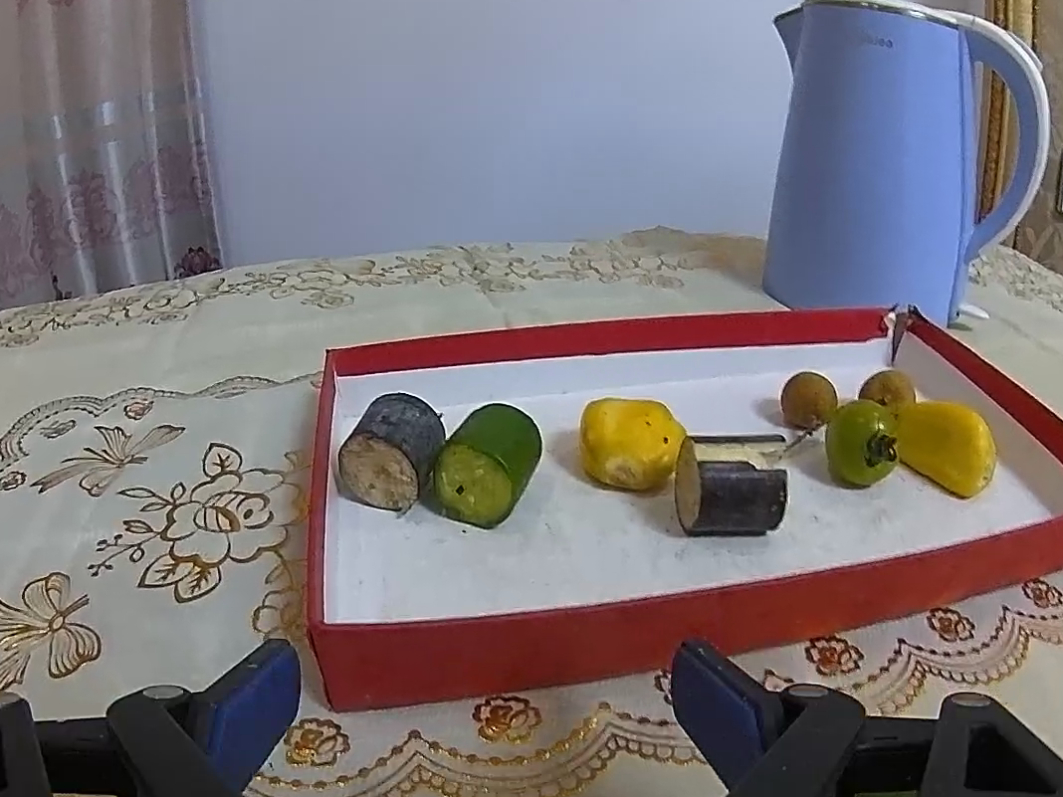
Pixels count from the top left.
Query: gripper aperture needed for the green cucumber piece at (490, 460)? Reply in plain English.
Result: My estimate is 3.1 cm.
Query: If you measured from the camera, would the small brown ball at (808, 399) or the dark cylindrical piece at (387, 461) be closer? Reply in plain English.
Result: It looks like the dark cylindrical piece is nearer.
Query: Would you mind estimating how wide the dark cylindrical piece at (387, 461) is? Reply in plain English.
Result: Maybe 3.1 cm.
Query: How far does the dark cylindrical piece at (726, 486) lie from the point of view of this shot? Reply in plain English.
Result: That's 24.3 cm.
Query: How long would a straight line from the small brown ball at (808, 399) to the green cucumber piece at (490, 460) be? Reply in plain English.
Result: ~15.8 cm
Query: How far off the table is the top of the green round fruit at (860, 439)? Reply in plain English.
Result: It reaches 3.4 cm.
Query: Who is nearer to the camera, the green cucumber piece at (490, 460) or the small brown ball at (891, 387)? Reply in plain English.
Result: the green cucumber piece
